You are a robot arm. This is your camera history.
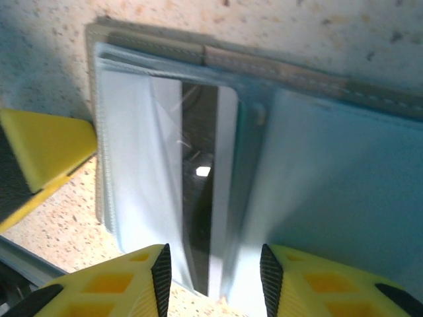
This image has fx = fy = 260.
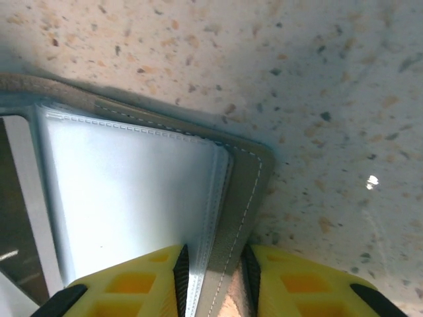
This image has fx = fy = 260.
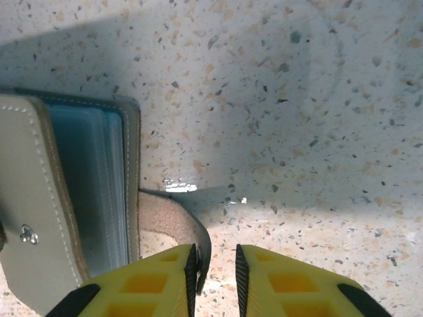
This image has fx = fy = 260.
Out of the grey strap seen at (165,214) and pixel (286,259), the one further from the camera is the grey strap seen at (165,214).
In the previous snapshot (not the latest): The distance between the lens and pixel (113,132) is 0.082 metres.
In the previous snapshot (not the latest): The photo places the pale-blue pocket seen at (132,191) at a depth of 0.089 metres.
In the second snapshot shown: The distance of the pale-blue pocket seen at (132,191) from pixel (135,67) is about 0.041 metres.
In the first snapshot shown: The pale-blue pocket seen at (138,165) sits 0.107 metres from the camera.
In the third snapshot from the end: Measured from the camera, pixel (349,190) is 0.073 metres away.
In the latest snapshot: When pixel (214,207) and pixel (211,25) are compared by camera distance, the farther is pixel (214,207).
